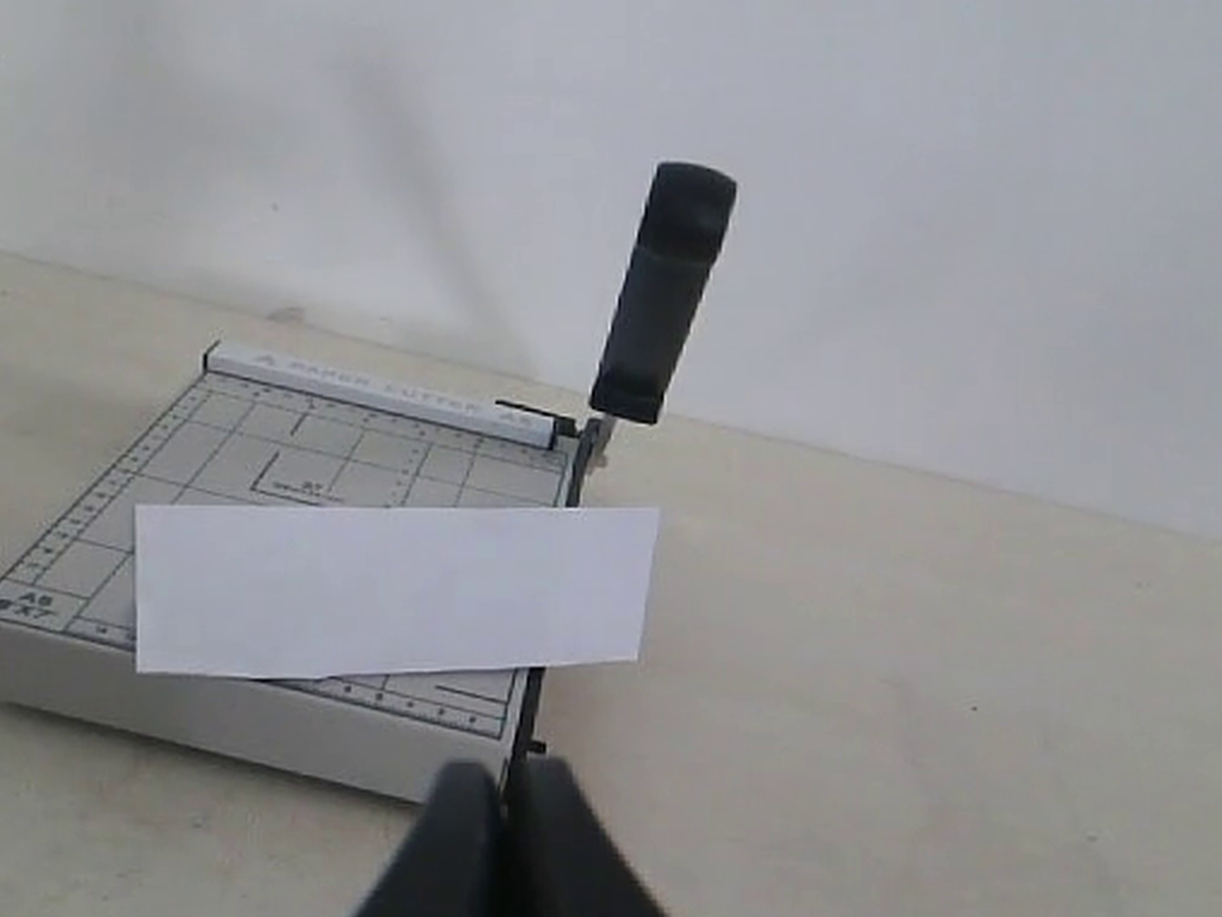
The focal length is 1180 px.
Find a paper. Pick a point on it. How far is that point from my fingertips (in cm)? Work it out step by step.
Where the fingertips would meet: pixel (505, 842), depth: about 12.0 cm
Paper: pixel (251, 590), depth: about 40.3 cm
Forward = object depth - fingertip depth = 40.3 - 12.0 = 28.3 cm
Right of the fingertips: about -8.7 cm
Down from the fingertips: about -1.0 cm
Total distance = sqrt(forward^2 + right^2 + down^2) = sqrt(28.3^2 + (-8.7)^2 + (-1.0)^2) = 29.6 cm
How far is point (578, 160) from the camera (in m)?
0.623
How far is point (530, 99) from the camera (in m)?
0.612
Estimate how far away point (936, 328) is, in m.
0.631
